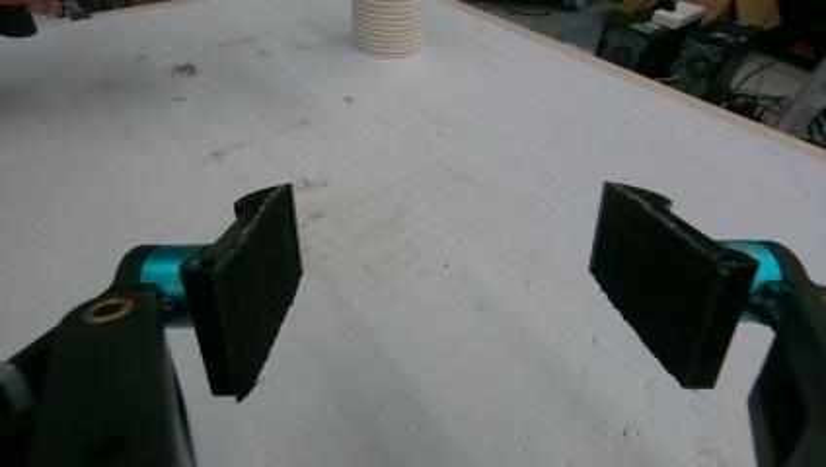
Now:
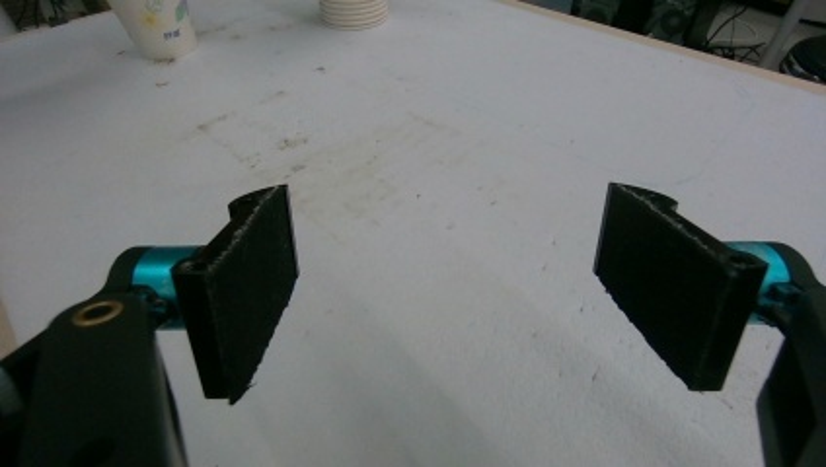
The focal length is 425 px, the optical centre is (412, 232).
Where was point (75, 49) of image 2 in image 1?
[93, 48]
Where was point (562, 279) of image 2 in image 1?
[602, 390]
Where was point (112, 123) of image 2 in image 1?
[121, 139]
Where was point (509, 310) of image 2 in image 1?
[542, 425]
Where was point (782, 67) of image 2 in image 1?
[811, 126]
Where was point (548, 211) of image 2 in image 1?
[587, 300]
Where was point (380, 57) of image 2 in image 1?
[412, 92]
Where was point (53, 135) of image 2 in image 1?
[57, 146]
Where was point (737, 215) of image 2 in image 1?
hidden
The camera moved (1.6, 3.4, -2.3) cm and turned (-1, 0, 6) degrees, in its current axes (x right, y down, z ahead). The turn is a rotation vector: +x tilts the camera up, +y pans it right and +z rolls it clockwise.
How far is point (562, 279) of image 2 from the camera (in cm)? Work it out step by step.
Match in image 1: (602, 390)
Lens distortion: small
With the camera's turn undone = (602, 390) rotated by (1, 0, -6) degrees = (616, 361)
Disparity in y = 361 - 279 = 82 px
Pixels from centre = 361 - 232 = 129 px
Depth = (focal length * move down - pixels from centre * move ahead) / disparity = (425 * 3.4 - 129 * (-2.3)) / 82 = (1445 - (-296.7)) / 82 = 1741.7 / 82 = 21.2 cm
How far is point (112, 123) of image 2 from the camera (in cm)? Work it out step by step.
Match in image 1: (121, 139)
Lens distortion: small
With the camera's turn undone = (121, 139) rotated by (1, 0, -6) degrees = (111, 162)
Disparity in y = 162 - 123 = 39 px
Pixels from centre = 162 - 232 = -70 px
Depth = (focal length * move down - pixels from centre * move ahead) / disparity = (425 * 3.4 - (-70) * (-2.3)) / 39 = (1445 - 161) / 39 = 1284 / 39 = 32.9 cm
